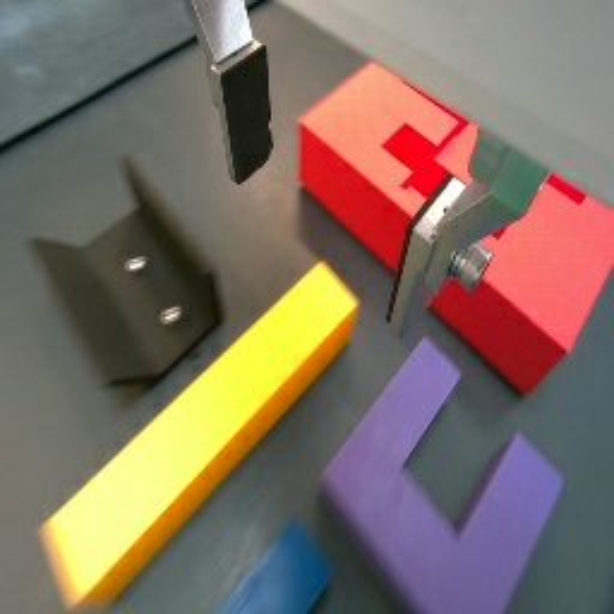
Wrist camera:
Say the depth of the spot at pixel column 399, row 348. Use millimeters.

approximately 281 mm

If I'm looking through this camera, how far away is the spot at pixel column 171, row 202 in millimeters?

approximately 341 mm

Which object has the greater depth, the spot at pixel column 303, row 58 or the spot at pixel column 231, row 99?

the spot at pixel column 303, row 58

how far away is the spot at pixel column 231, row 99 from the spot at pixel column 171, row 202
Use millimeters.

approximately 210 mm

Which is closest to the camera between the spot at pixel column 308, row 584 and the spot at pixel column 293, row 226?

the spot at pixel column 308, row 584

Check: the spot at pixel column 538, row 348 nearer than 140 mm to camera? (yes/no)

no

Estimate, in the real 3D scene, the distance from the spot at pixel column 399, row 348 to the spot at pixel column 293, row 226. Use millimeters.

approximately 122 mm

